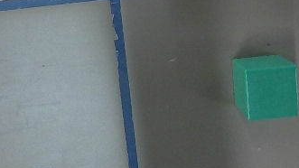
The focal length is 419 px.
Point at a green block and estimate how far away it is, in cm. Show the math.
Position in the image: (265, 86)
Endpoints: (233, 89), (298, 86)
Size in pixels = √((298 - 233)² + (89 - 86)²) = 65 px
Real size ≈ 6.3 cm
Distance from the camera = focal length × real size / size in pixels = 419 × 6.3 / 65 = 40.6 cm
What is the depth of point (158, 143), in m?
0.437
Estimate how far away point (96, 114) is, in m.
0.430
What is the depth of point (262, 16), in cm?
42.4
